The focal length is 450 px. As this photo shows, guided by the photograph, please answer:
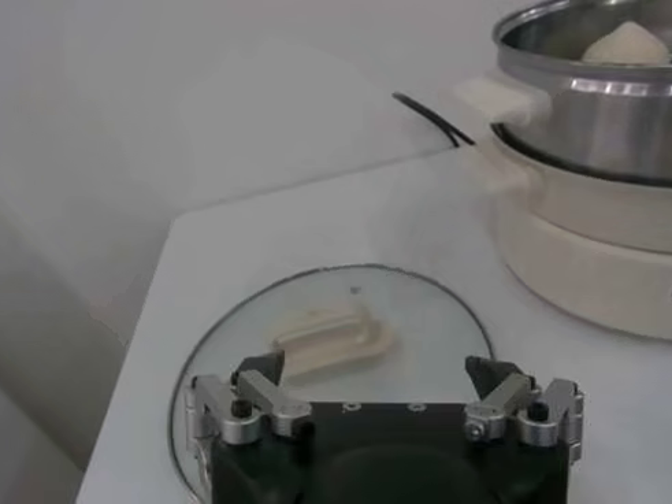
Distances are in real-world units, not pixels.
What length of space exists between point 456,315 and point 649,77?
0.227 m

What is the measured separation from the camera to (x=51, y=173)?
60.0 centimetres

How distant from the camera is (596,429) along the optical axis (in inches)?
11.62

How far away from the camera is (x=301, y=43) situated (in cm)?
56.9

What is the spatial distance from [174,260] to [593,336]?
18.13 inches

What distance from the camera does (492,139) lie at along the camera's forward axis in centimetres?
38.1

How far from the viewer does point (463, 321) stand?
15.50 inches

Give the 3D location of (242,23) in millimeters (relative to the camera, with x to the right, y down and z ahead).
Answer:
(-112, -273, 549)

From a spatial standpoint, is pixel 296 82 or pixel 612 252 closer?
pixel 612 252

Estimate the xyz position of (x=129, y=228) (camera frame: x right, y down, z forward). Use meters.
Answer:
(-0.297, -0.034, 0.658)

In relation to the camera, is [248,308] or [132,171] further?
[132,171]

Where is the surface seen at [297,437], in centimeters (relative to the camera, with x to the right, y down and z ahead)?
(-1.2, 6.0, 14.6)

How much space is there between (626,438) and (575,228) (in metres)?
0.149

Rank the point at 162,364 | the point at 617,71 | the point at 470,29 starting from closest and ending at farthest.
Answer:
the point at 617,71 < the point at 162,364 < the point at 470,29

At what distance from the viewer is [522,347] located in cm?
36.4

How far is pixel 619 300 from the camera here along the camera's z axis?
33.7 cm

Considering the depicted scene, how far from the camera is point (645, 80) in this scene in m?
0.258

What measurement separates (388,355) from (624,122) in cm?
24.0

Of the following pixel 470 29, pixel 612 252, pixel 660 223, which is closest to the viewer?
pixel 660 223

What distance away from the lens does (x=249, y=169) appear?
0.644 meters

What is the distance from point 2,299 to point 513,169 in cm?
72.8

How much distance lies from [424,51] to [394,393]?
456 millimetres

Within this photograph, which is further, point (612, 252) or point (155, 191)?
point (155, 191)
